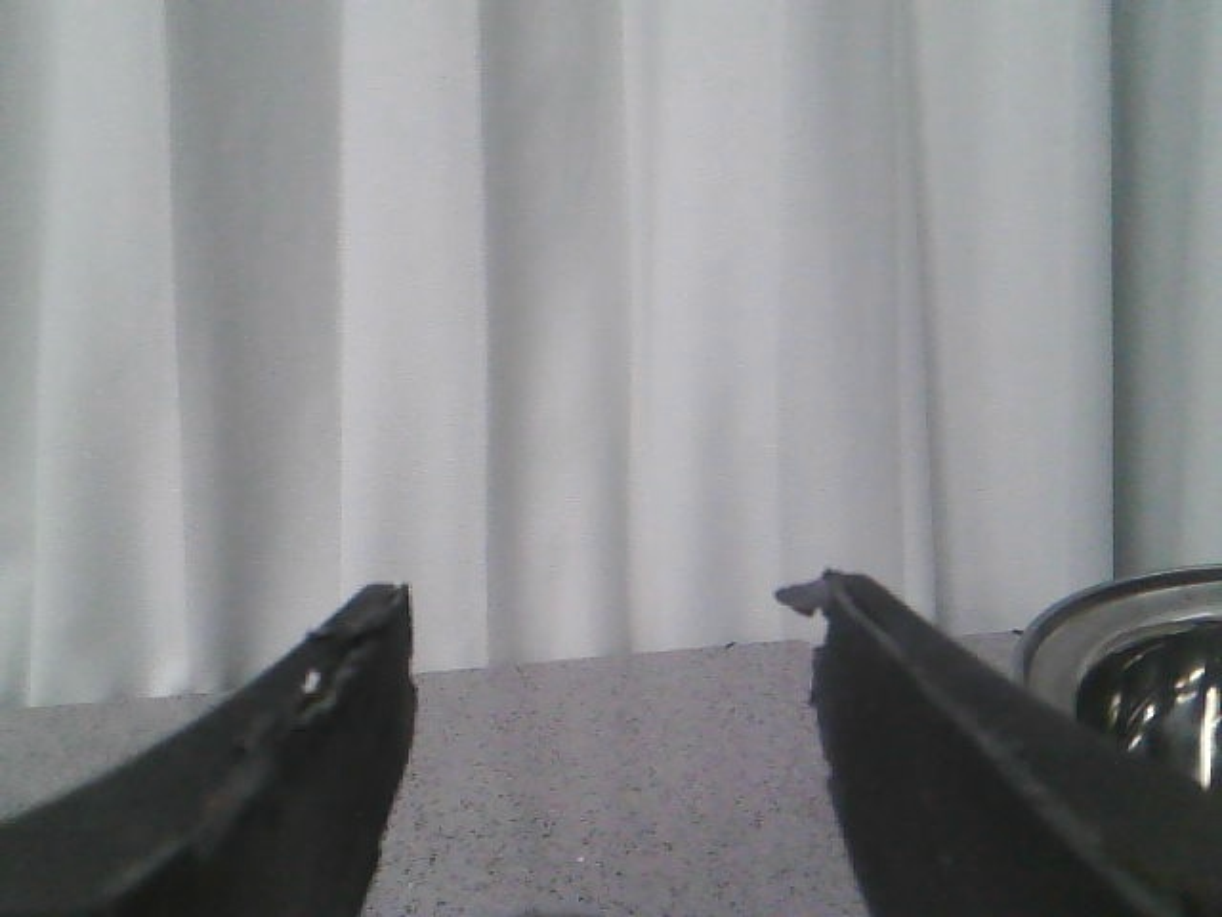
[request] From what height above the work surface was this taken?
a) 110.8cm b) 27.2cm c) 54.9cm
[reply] b
